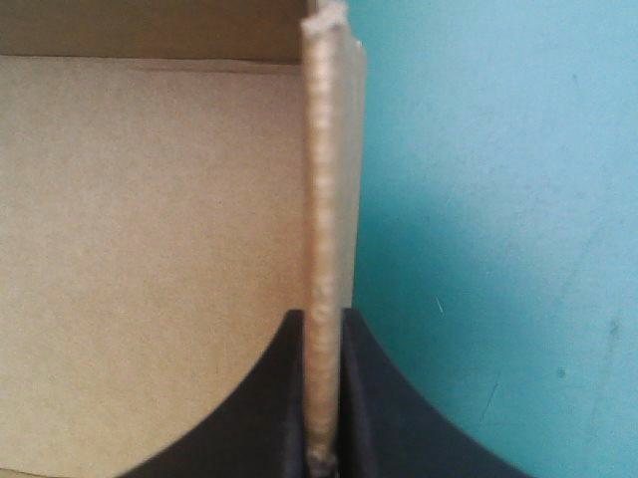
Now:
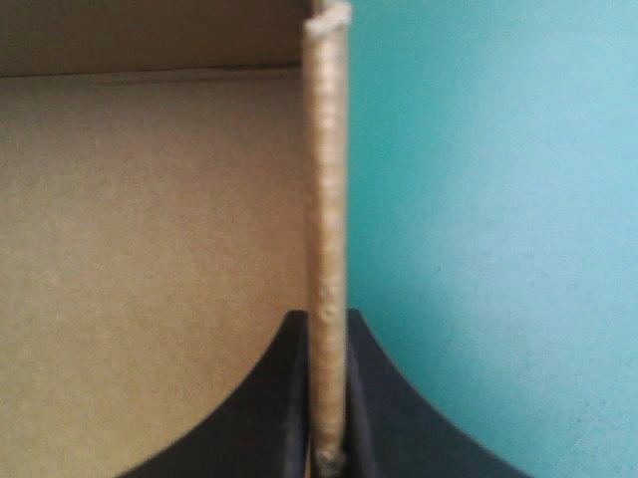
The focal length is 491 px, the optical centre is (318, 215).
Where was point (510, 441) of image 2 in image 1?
[380, 247]
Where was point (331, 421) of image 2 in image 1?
moved
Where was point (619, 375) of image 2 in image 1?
[461, 170]
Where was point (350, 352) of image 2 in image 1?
on the gripper
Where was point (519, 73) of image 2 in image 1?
out of view
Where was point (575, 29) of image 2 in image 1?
out of view
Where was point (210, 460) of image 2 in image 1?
on the gripper
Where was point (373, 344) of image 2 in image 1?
on the gripper
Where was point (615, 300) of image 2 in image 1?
[454, 105]
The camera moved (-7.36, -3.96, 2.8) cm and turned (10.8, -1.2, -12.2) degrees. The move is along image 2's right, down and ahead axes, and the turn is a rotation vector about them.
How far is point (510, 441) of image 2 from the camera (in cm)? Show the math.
Match in image 1: (380, 247)
Lens distortion: small
Without the rotation = (380, 247) rotated by (-10.8, 1.2, 12.2) degrees = (374, 356)
Parallax in x = 374 − 510 = -136 px
Pixels from centre = 374 − 318 = 56 px
Depth = (focal length × move right − pixels from centre × move ahead) / parallax = (491 × (-7.36) − 56 × 2.8) / (-136) = (-3613.76 − 156.8) / (-136) = -3770.56 / (-136) = 27.7 cm
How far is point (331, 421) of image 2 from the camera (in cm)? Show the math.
Match in image 1: it moved, so can't triangulate
Depth by eye ≈ 8.6 cm
